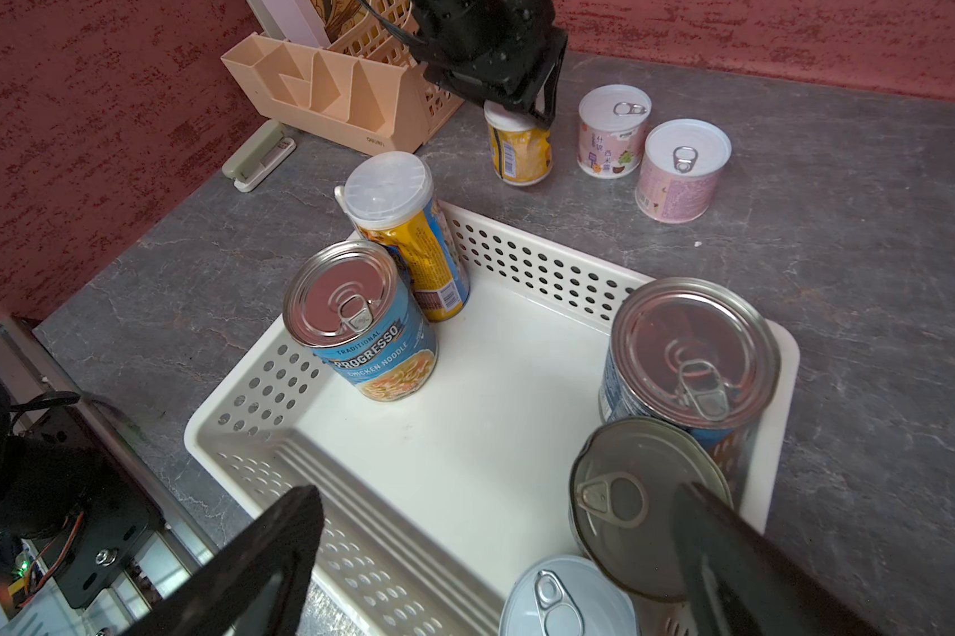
The side offset from the fingertips to the blue-labelled can seen at (x=352, y=312) works out to 10 centimeters left.
Compared with the jaws, the silver-topped can seen at (x=693, y=361) is off to the right.
Along the tool axis, the blue-labelled can seen at (x=352, y=312) sits beyond the tool tip by 17 centimeters.
Counting only the direction the gripper points, the silver-topped can seen at (x=693, y=361) is ahead of the jaw tips by 11 centimeters.
